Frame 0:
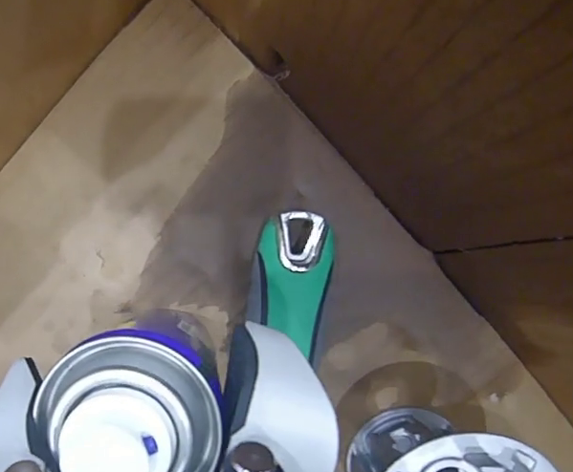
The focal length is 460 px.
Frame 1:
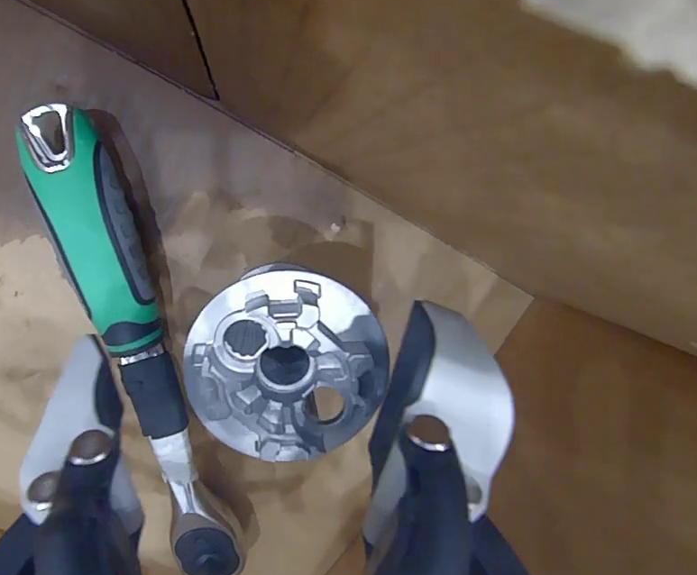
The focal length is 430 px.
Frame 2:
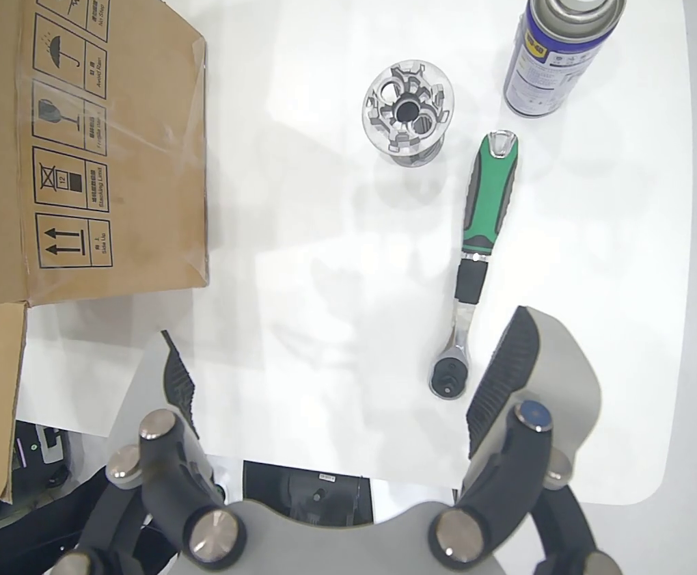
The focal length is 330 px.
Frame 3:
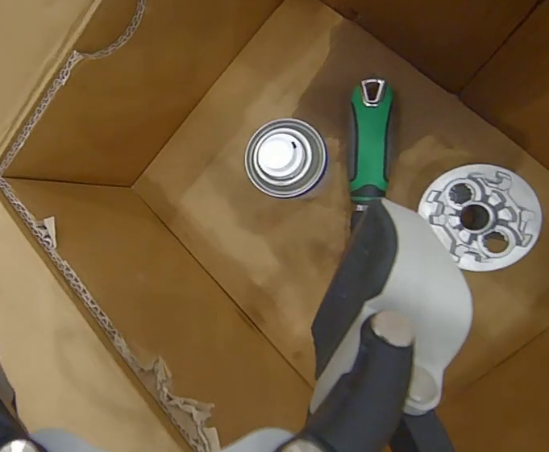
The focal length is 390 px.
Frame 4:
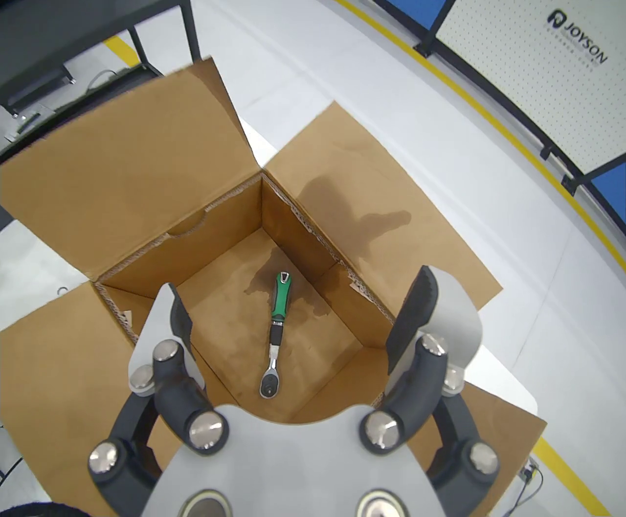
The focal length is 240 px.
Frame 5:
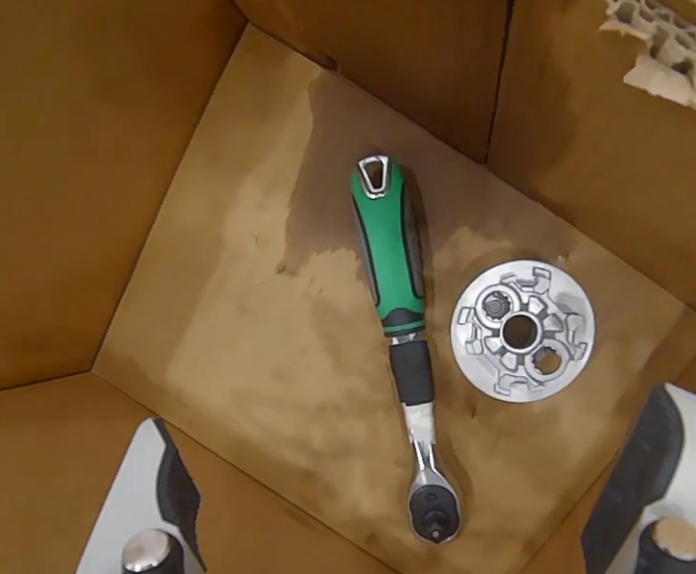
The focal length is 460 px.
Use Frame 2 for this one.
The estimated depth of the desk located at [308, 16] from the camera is 28 cm.
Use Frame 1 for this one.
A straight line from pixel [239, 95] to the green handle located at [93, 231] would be 6 cm long.
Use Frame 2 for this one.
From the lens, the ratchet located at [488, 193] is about 23 cm away.
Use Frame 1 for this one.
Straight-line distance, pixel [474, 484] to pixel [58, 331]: 16 cm.
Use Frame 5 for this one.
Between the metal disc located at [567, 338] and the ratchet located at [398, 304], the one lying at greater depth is the ratchet.
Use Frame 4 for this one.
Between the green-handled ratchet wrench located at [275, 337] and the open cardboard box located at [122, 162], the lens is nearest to the open cardboard box.
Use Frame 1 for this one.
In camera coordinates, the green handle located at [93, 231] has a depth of 13 cm.
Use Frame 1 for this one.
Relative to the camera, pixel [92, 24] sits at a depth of 12 cm.
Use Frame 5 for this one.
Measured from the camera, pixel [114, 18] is 20 cm away.
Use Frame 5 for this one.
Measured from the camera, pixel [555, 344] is 18 cm away.
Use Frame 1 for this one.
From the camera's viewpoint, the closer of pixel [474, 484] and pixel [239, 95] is pixel [474, 484].
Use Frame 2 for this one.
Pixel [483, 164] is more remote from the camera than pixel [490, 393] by 14 cm.
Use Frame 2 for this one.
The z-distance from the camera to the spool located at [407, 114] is 21 cm.
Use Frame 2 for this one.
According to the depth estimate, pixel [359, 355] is 30 cm from the camera.
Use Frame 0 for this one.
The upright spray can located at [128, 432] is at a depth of 7 cm.
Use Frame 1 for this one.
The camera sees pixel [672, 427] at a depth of 12 cm.
